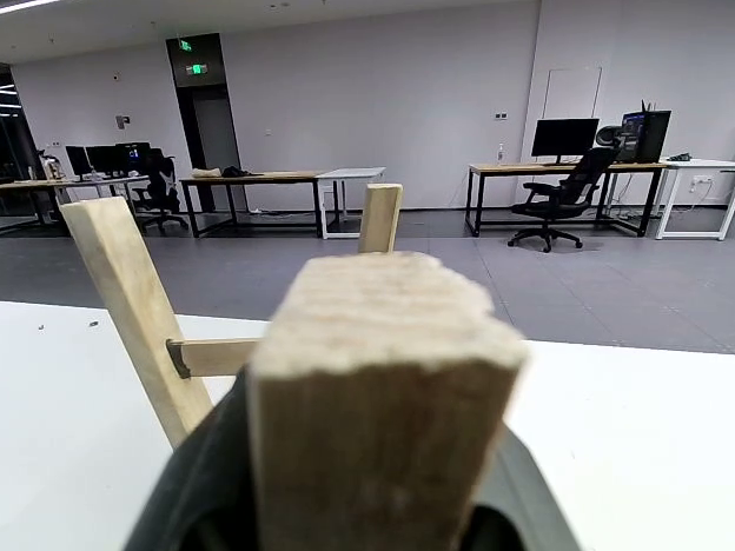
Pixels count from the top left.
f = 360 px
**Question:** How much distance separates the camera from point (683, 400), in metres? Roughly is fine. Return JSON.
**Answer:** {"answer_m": 0.31}

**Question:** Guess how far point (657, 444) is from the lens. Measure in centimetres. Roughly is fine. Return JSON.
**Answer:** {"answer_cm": 27}

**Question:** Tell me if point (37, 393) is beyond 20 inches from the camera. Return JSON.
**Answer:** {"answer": false}

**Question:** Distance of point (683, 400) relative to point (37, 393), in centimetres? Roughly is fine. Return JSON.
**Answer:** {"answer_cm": 62}

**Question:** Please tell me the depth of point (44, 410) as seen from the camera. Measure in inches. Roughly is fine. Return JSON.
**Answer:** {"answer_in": 13}

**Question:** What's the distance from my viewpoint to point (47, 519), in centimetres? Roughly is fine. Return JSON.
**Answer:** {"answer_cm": 23}

